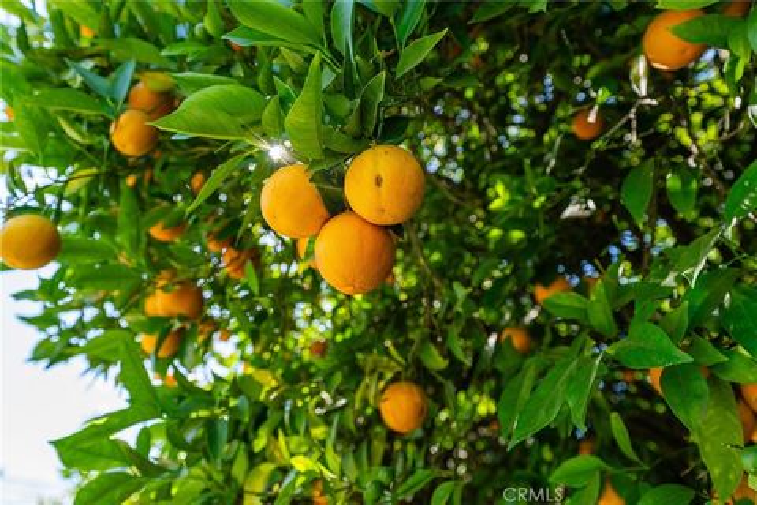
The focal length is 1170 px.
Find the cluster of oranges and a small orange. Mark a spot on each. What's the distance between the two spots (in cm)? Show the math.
Cluster of oranges: at (350, 229), depth ≈ 100.0 cm
Small orange: at (354, 254), depth ≈ 99.6 cm
Difference in the image plane ≈ 2.2 cm
Depth difference = 100.0 - 99.6 = 0.4 cm
Straight-line distance = √(difference in the image plane² + depth difference²) = √(2.2² + 0.4²) = 2.2 cm
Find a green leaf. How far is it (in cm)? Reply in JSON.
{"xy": [721, 437], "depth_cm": 103.7}
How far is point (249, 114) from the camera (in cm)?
103.3
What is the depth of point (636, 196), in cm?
128.6
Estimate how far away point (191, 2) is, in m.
1.363
